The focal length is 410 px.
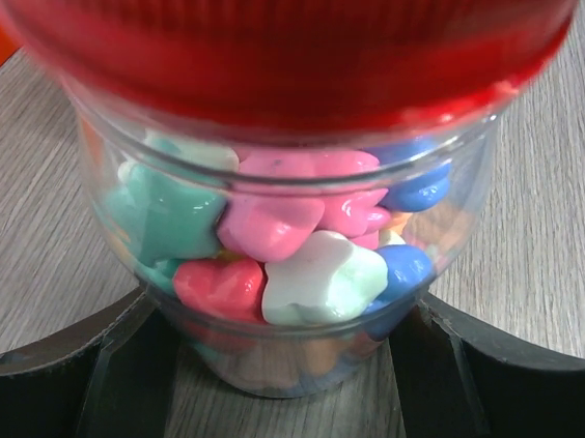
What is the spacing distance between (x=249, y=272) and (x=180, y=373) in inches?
3.24

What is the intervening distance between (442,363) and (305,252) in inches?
1.80

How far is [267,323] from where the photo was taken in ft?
0.245

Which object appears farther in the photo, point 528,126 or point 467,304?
point 528,126

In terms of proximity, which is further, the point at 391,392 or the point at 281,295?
the point at 391,392

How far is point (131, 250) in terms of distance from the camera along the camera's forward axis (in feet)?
0.264

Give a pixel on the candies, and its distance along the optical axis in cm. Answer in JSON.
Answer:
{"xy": [275, 250], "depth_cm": 7.2}

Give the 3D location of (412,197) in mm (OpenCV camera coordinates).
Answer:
(22, -4, 75)

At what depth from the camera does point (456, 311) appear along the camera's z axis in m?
0.103

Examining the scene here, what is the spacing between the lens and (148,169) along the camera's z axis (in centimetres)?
7.1

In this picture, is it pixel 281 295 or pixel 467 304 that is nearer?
pixel 281 295

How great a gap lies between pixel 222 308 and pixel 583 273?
0.157 meters

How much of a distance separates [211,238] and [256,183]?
16 mm

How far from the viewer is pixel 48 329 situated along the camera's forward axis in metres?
0.145

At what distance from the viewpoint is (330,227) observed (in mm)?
74

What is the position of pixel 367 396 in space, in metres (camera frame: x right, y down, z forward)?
(0.025, 0.060, 0.136)

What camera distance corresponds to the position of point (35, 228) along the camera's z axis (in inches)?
6.54

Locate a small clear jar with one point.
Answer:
(295, 292)

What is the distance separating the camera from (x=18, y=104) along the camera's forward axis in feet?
0.661
